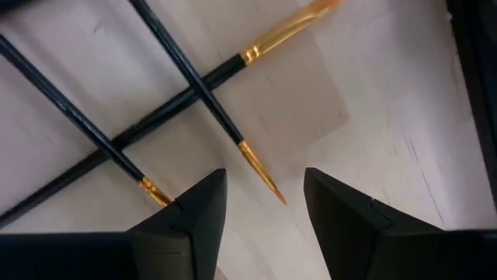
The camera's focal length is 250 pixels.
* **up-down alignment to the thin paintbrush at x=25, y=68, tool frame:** Up by 48 millimeters
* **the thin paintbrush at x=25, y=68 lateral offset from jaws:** Left by 85 millimeters
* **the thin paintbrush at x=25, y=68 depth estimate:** 84 millimeters
